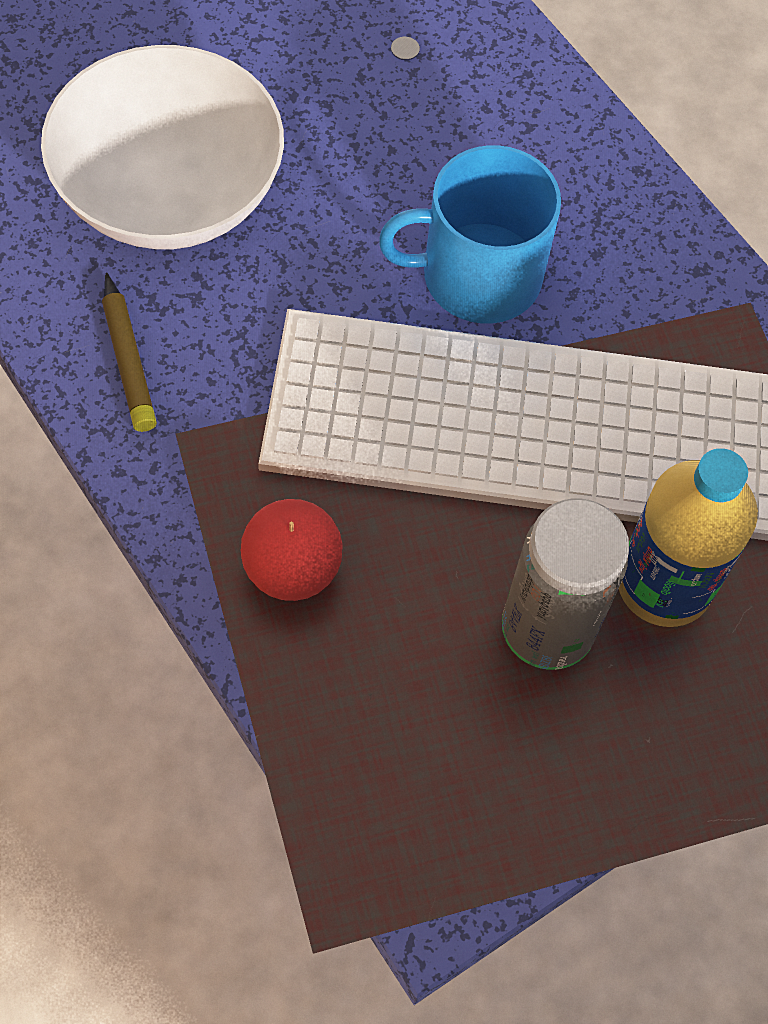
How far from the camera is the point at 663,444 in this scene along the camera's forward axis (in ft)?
3.75

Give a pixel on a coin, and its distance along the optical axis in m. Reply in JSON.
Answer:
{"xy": [405, 48], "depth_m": 1.309}

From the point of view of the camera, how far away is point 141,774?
1.67 m

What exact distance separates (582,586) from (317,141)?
488mm

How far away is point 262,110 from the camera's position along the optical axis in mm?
1214

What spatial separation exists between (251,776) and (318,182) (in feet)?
2.24

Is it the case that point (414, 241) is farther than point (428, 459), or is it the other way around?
point (414, 241)

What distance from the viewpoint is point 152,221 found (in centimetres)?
122.2

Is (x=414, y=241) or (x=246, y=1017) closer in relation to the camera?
(x=414, y=241)

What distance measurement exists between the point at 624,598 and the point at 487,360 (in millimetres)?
202

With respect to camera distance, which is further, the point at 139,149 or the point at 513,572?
the point at 139,149

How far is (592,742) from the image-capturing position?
1064 mm

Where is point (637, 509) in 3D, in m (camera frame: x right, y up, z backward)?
(0.177, 0.002, -1.124)

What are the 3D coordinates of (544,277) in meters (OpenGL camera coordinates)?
(0.122, 0.178, -1.222)

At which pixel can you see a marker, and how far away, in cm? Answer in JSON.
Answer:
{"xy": [128, 358], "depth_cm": 115.4}

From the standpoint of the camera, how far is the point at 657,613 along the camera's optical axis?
1.08 m

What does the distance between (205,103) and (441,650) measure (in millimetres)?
473

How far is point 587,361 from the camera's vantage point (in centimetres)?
117.1

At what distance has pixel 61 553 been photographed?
176.9cm
